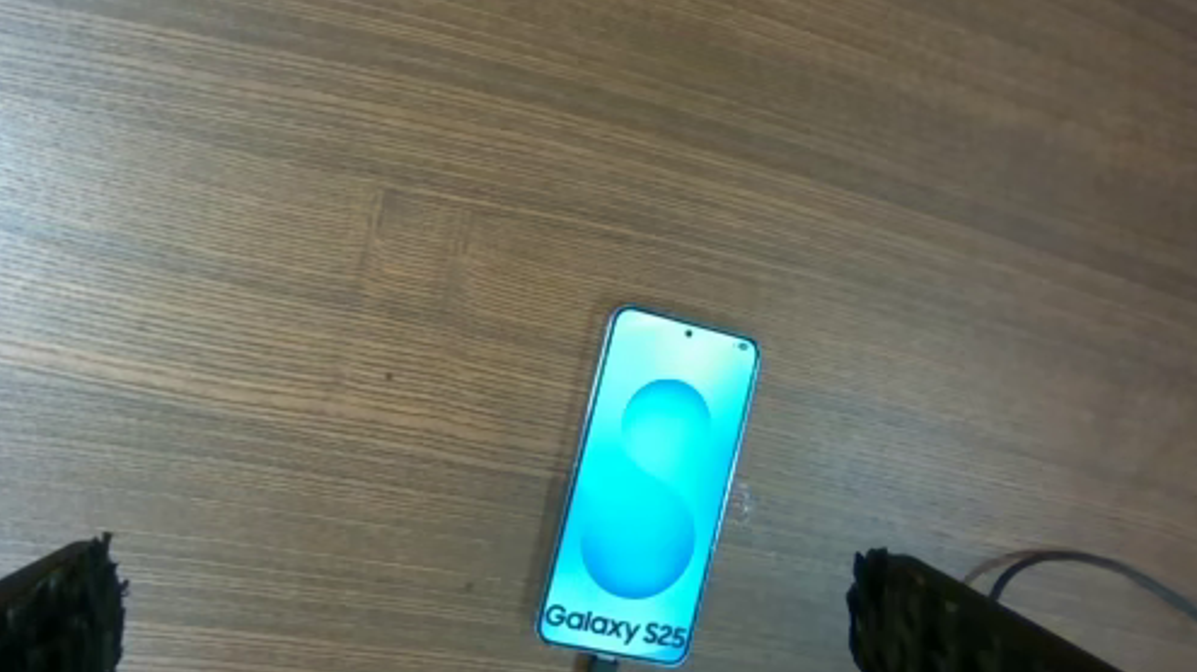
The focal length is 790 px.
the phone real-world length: 5.7 in.
